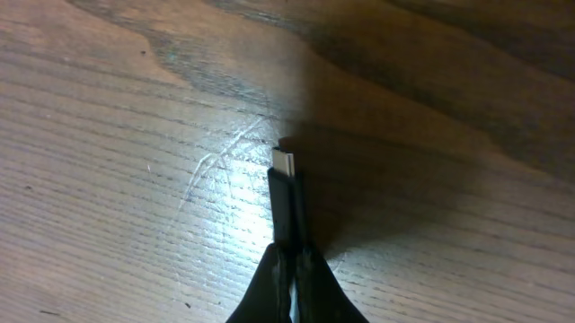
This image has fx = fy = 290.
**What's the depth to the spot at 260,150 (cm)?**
8.5 centimetres.

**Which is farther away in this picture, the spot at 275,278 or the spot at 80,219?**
The spot at 80,219.

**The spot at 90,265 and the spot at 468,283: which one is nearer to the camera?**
The spot at 468,283.

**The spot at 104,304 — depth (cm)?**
12.8 centimetres.

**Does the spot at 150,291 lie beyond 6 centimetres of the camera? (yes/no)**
Yes.

